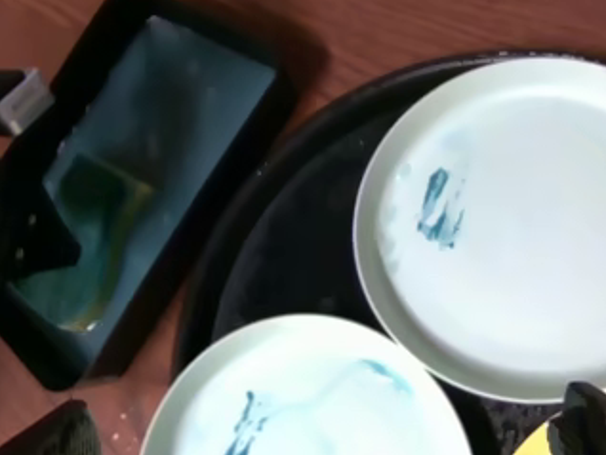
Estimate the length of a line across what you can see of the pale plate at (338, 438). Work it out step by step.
True span ≈ 18.1 cm
Opposite edges: (147, 438), (465, 438)
Apparent span = 465 - 147 = 318 px
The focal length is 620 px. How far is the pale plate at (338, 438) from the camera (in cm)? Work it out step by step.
Distance from the camera = focal length × true span / apparent span = 620 × 18.1 / 318 = 35.3 cm
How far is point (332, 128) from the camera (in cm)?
40.1
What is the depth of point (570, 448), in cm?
9.2
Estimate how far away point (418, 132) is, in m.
0.371
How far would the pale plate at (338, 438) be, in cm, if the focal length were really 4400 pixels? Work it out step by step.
Distance from the camera = focal length × true span / apparent span = 4400 × 18.1 / 318 = 250.4 cm
